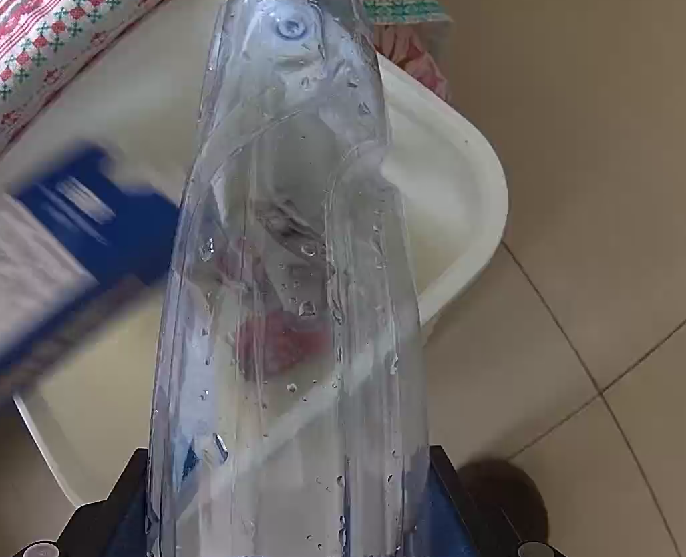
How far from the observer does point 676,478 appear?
350 mm

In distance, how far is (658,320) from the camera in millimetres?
375

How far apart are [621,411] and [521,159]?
24.6 cm

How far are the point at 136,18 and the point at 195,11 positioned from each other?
0.035 metres

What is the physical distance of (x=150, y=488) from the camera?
0.274ft

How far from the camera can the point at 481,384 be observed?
38.6cm

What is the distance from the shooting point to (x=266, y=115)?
10.7 centimetres

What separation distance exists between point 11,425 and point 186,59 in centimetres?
46.4

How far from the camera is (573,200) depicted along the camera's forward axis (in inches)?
16.19

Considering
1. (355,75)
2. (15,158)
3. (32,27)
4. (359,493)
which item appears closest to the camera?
(359,493)

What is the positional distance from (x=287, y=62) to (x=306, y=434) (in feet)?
0.306

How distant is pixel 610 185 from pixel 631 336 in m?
0.144

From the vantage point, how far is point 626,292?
0.385 m

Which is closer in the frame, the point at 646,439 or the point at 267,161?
the point at 267,161

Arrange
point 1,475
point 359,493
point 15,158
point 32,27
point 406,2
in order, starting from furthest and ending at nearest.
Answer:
point 1,475
point 406,2
point 15,158
point 32,27
point 359,493

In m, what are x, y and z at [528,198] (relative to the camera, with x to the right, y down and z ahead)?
(0.171, -0.076, 0.418)

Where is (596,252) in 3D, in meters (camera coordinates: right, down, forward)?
(0.232, -0.027, 0.397)

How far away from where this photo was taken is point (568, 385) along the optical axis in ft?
1.228

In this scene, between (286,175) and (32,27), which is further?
(32,27)

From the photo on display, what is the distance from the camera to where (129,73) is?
23.3 centimetres

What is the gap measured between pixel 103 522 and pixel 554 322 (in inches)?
15.32

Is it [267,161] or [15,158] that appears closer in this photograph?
[267,161]

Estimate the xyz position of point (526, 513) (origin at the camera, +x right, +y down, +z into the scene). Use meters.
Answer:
(0.159, 0.191, 0.347)
